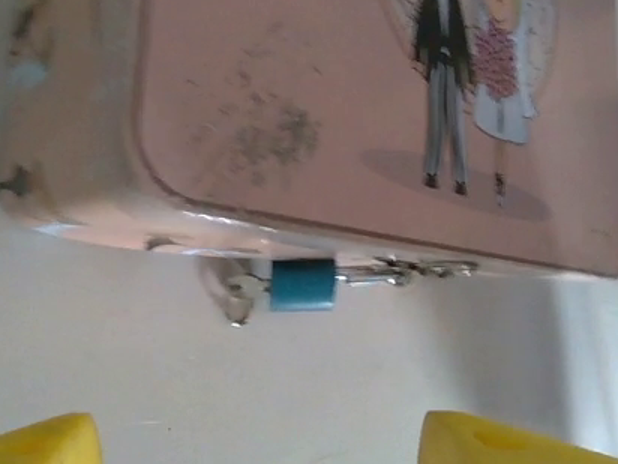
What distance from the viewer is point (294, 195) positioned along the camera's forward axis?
0.14 m

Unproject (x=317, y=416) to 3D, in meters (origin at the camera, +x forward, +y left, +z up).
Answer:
(0.253, -0.003, -0.078)

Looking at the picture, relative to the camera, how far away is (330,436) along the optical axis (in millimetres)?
258

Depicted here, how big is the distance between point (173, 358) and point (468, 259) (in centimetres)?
10.4

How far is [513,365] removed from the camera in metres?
0.37

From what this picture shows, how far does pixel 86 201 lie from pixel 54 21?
5.3cm

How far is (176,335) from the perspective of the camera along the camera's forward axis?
20.6 cm

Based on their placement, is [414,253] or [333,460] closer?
[414,253]

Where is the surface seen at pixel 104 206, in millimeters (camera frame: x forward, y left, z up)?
(124, 44, 5)

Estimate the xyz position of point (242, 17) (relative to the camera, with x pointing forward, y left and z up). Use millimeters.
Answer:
(128, 15, 47)

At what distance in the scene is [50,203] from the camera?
143mm

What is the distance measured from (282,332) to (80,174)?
135 millimetres

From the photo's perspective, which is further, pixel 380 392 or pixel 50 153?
pixel 380 392

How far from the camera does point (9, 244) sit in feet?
0.55

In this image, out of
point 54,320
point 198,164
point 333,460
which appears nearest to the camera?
point 198,164

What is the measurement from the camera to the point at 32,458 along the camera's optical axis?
7.3 cm

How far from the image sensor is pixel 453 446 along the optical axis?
81mm

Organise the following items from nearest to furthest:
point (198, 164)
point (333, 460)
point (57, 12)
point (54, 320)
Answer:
1. point (198, 164)
2. point (57, 12)
3. point (54, 320)
4. point (333, 460)

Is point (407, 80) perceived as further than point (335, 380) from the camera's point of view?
No

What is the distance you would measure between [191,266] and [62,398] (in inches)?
2.47

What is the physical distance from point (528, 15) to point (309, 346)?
0.15 m

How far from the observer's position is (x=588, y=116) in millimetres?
255

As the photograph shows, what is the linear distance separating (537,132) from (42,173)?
0.17 meters
